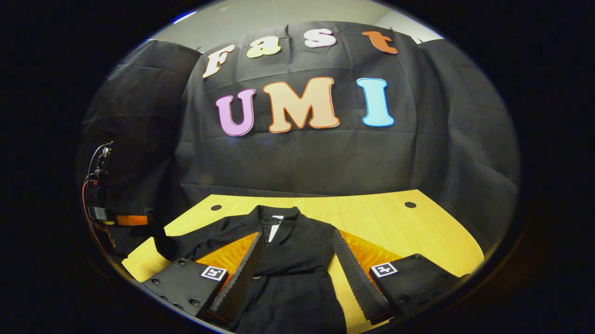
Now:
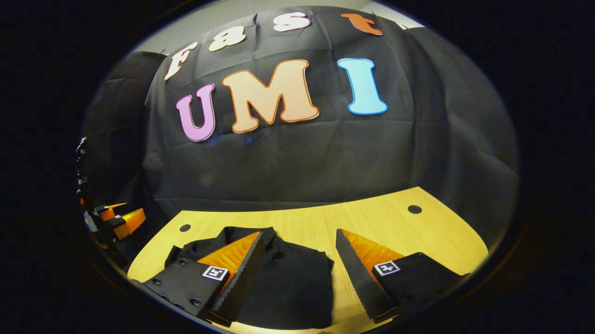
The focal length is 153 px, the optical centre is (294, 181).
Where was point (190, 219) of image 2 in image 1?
[219, 202]
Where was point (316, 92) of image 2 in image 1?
[338, 105]
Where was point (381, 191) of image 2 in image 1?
[384, 190]
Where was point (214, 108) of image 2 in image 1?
[254, 110]
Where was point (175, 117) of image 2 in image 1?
[213, 113]
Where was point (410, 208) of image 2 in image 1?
[406, 203]
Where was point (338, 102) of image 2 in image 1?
[355, 115]
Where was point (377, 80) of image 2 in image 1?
[387, 98]
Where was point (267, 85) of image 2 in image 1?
[300, 97]
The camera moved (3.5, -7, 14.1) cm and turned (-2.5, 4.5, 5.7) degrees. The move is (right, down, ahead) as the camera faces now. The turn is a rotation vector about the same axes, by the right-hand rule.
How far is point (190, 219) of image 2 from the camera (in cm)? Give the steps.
Same point in image 1: (219, 202)
Lens distortion: too large to triangulate
Depth by eye ~ 52.7 cm
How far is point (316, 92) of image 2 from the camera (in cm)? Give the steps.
Same point in image 1: (338, 105)
Lens distortion: too large to triangulate
Depth by eye ~ 49.3 cm
